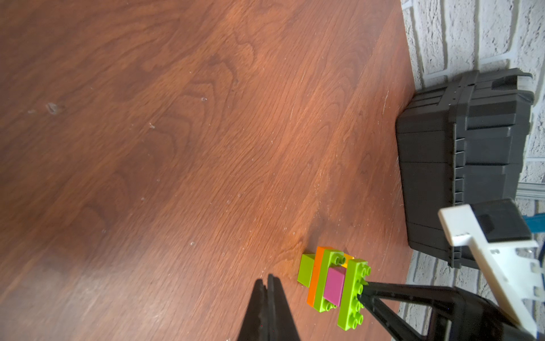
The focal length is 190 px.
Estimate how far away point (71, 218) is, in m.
0.11
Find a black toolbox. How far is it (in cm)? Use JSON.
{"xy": [462, 126], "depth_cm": 33.8}
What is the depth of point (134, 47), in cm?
12.2
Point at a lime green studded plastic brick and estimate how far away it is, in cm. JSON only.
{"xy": [307, 258], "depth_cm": 23.8}
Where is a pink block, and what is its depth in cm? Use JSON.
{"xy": [337, 271], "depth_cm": 21.0}
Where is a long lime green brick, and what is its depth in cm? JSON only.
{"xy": [350, 318], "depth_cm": 20.0}
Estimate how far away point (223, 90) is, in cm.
16.2
